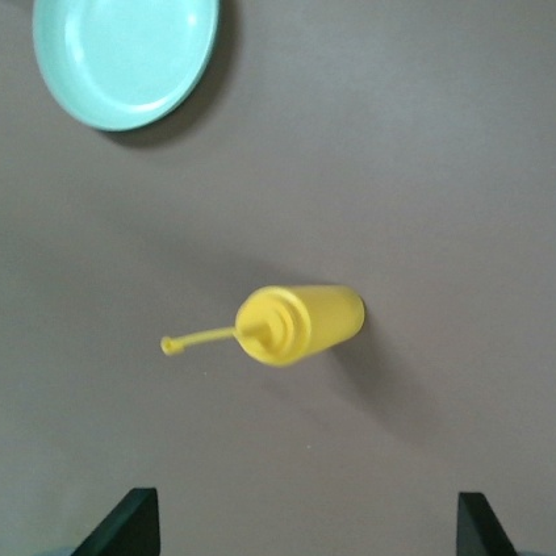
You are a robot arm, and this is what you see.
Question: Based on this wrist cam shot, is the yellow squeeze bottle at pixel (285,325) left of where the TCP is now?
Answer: yep

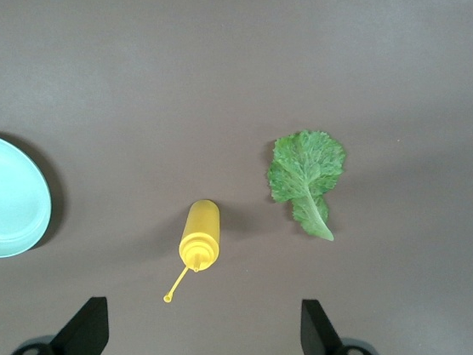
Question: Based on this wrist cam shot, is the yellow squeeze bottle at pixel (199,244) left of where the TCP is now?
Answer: yep

